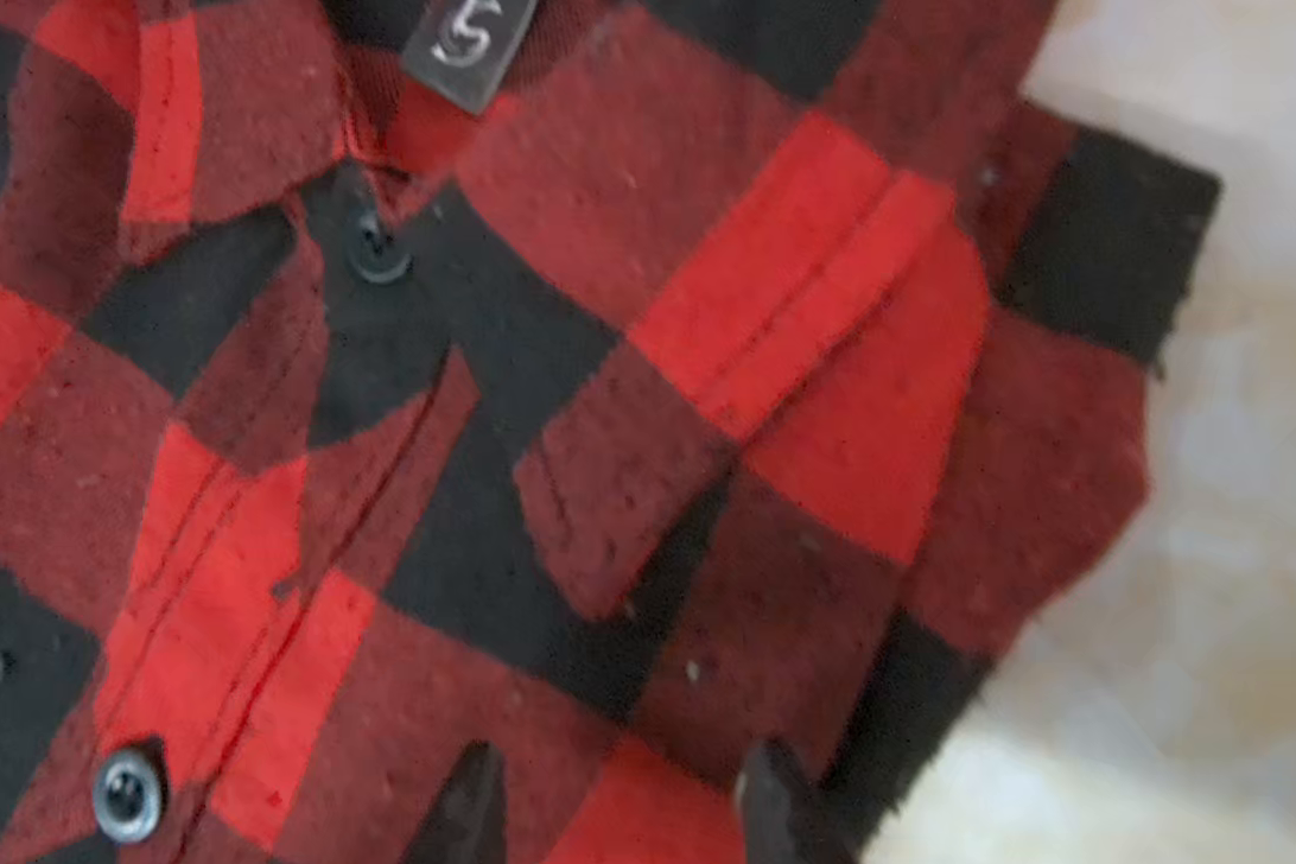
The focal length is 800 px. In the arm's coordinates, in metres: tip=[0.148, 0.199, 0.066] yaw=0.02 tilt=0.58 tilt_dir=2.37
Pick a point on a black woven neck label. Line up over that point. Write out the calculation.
Black woven neck label: at (462, 45)
Spot straight below the gripper: (641, 739)
Error right in the picture ~ -0.042 m
Error up in the picture ~ 0.093 m
Picture right, in the arm's axes = (cos(yaw), sin(yaw)) = (cos(0.02), sin(0.02)) = (1.000, 0.020)
Picture up, in the arm's axes = (-sin(yaw), cos(yaw)) = (-0.020, 1.000)
Move = error right * picture right + error up * picture up = -0.042 * (1.000, 0.020) + 0.093 * (-0.020, 1.000) = (-0.044, 0.092) m
Goal = tip + move = (0.148, 0.199) + (-0.044, 0.092) = (0.104, 0.291) m
Distance to move = sqrt((-0.044)**2 + 0.092**2) = 0.102 m
Lined up before moving (within 0.02 m)? 0.102 >= 0.02, so no
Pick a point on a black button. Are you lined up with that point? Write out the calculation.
Black button: at (375, 253)
Spot straight below the gripper: (641, 739)
Error right in the picture ~ -0.047 m
Error up in the picture ~ 0.060 m
Picture right, in the arm's axes = (cos(yaw), sin(yaw)) = (cos(0.02), sin(0.02)) = (1.000, 0.020)
Picture up, in the arm's axes = (-sin(yaw), cos(yaw)) = (-0.020, 1.000)
Move = error right * picture right + error up * picture up = -0.047 * (1.000, 0.020) + 0.060 * (-0.020, 1.000) = (-0.048, 0.059) m
Goal = tip + move = (0.148, 0.199) + (-0.048, 0.059) = (0.100, 0.258) m
Distance to move = sqrt((-0.048)**2 + 0.059**2) = 0.076 m
Lined up (within 0.02 m)? 0.076 >= 0.02, so no
